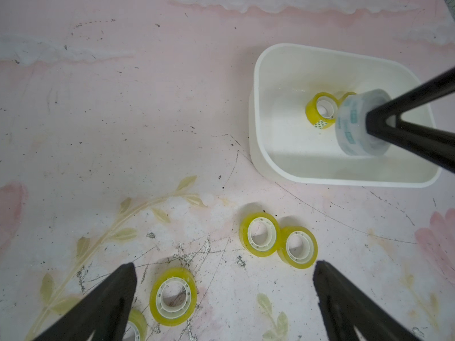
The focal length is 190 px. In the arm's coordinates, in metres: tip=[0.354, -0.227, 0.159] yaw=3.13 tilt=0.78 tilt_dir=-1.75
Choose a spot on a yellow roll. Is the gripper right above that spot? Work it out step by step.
Yellow roll: at (168, 315)
Going straight down, the gripper lands at: (206, 248)
Offset right in the picture ≈ -0.037 m
Offset up in the picture ≈ -0.058 m
Picture right, in the arm's axes = (cos(yaw), sin(yaw)) = (cos(3.13), sin(3.13)) = (-1.000, 0.012)
Picture up, in the arm's axes = (-sin(yaw), cos(yaw)) = (-0.012, -1.000)
Move = offset right · picture right + offset up · picture up = -0.037 · (-1.000, 0.012) + (-0.058) · (-0.012, -1.000) = (0.038, 0.058) m
Target = tip + move = (0.354, -0.227) + (0.038, 0.058) = (0.392, -0.169) m
Distance to move = √(0.038² + 0.058²) = 0.069 m
Lined up (within 0.02 m)? 0.069 ≥ 0.02, so no
